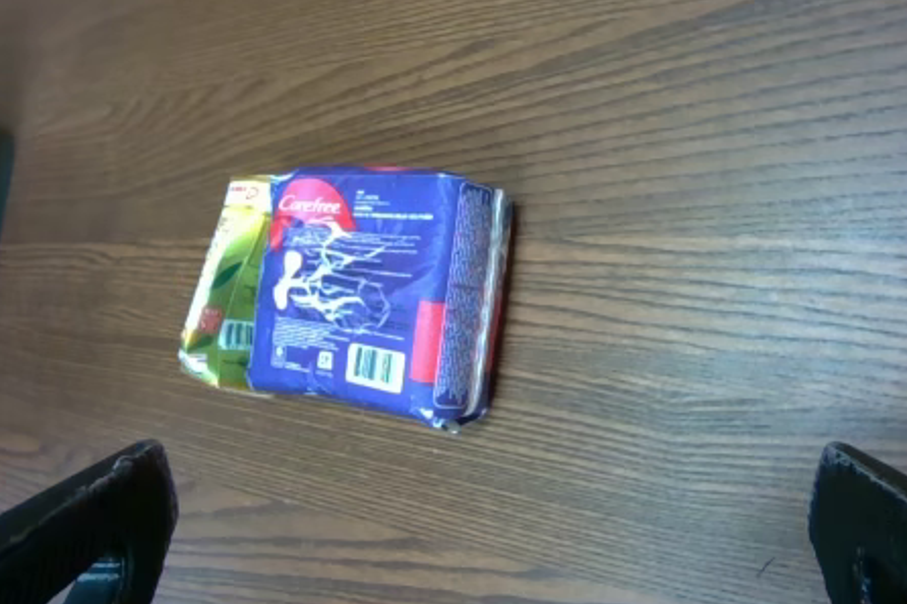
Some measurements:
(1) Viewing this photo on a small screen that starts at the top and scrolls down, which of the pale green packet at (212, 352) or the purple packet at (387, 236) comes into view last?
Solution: the pale green packet
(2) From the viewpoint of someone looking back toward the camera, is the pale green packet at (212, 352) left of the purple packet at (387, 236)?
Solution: no
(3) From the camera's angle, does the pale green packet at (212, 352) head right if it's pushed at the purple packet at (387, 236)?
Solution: yes
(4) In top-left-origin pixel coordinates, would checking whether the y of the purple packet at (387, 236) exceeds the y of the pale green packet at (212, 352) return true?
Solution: no
